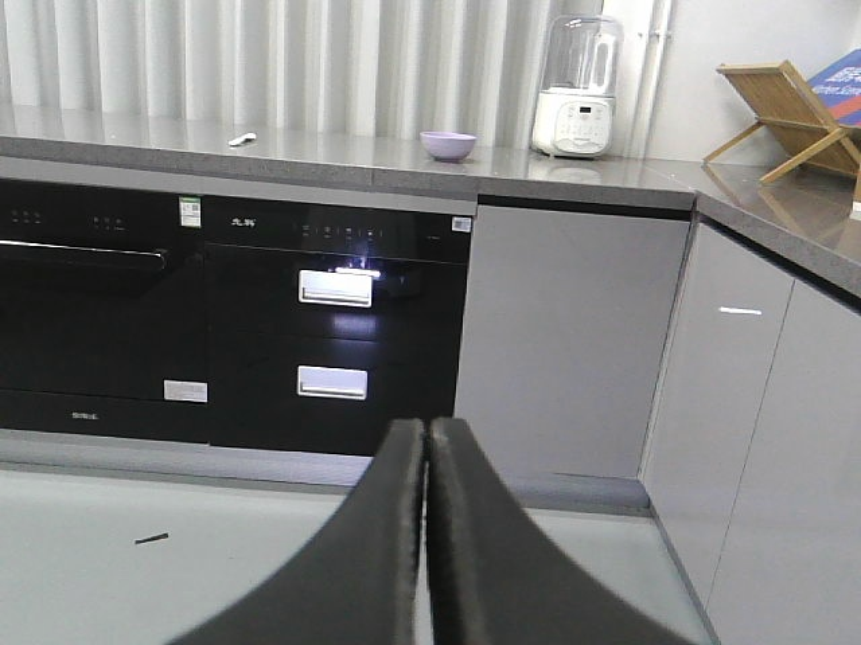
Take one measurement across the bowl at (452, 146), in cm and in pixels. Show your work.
Physical span ≈ 11.2 cm
Edge pixels: (424, 146), (472, 146)
Span in pixels = 472 - 424 = 48 px
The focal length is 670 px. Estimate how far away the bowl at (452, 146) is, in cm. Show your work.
Distance from the camera = focal length * physical span / span in pixels = 670 * 11.2 / 48 = 156.3 cm
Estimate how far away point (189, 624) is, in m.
1.274
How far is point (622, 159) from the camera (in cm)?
188.9
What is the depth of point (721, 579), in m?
1.186
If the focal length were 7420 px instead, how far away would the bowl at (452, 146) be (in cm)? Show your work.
Distance from the camera = focal length * physical span / span in pixels = 7420 * 11.2 / 48 = 1731.3 cm
